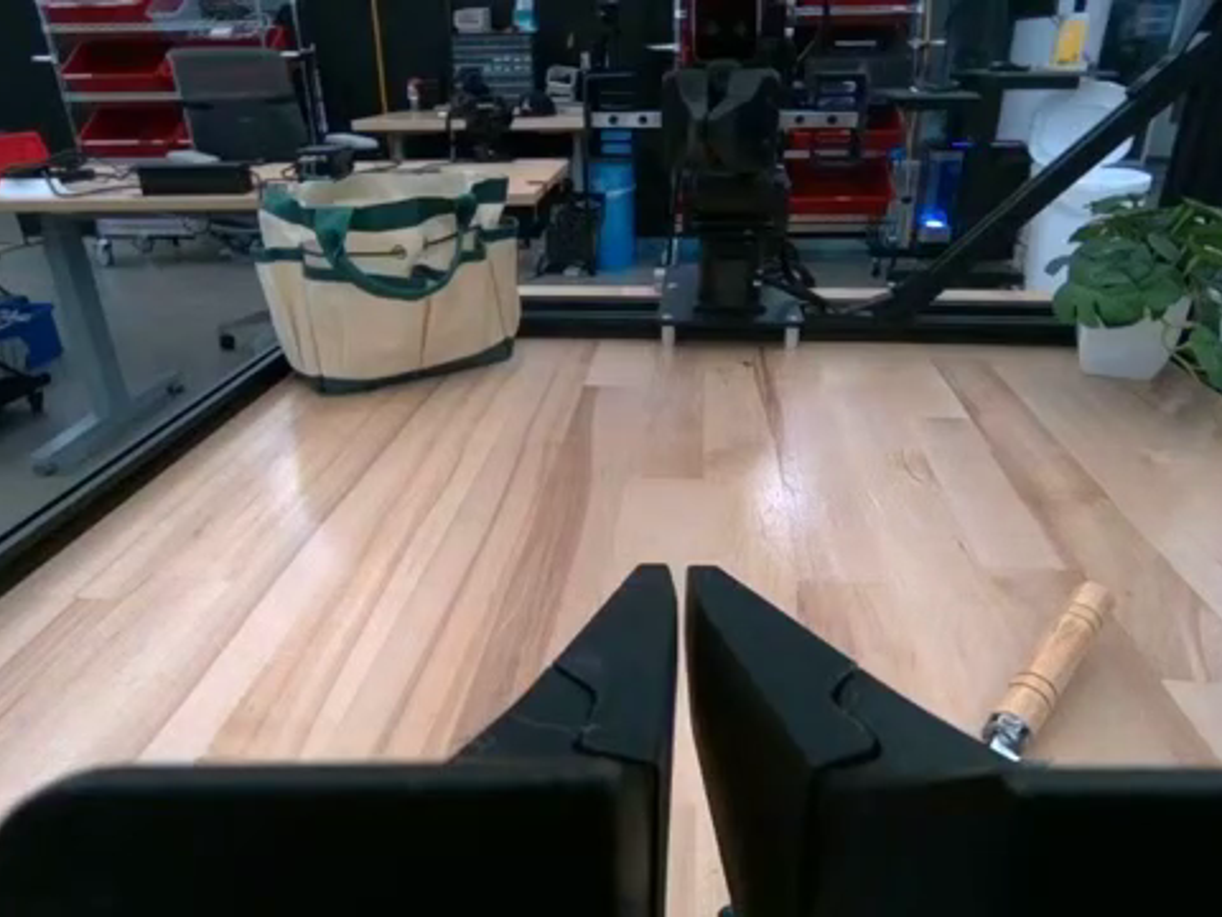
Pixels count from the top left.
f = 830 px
| depth to the gardening bag | 58.2 cm. |
| true width of the gardening bag | 19.2 cm. |
